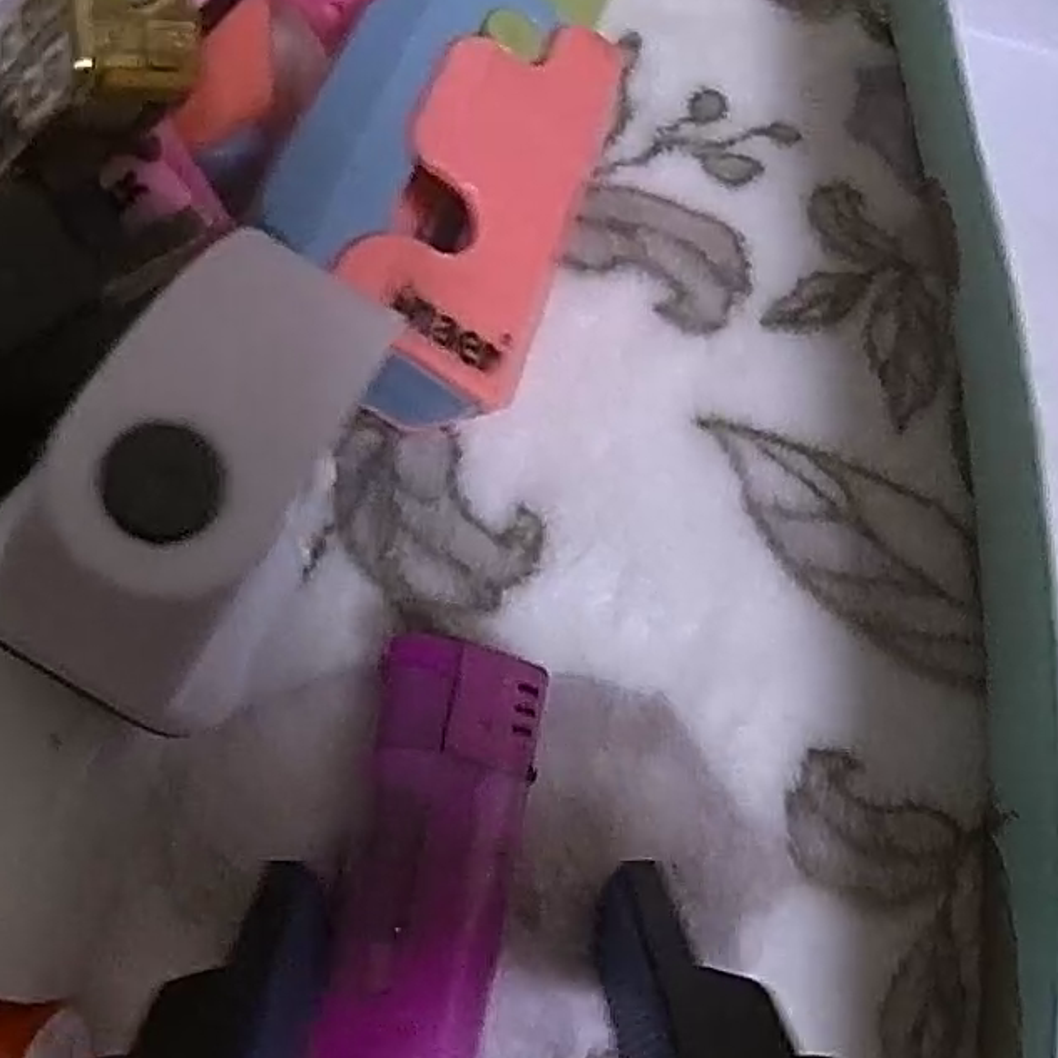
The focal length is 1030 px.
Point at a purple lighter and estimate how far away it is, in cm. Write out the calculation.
Position in the image: (417, 918)
Edge pixels: (331, 947), (492, 977)
Apparent size = sqrt((492 - 331)**2 + (977 - 947)**2) = 164 px
True size ~ 1.9 cm
Depth = focal length * true size / apparent size = 1030 * 1.9 / 164 = 11.9 cm
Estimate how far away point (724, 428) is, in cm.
14.1
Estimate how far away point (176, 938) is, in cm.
12.5
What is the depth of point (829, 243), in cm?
14.9
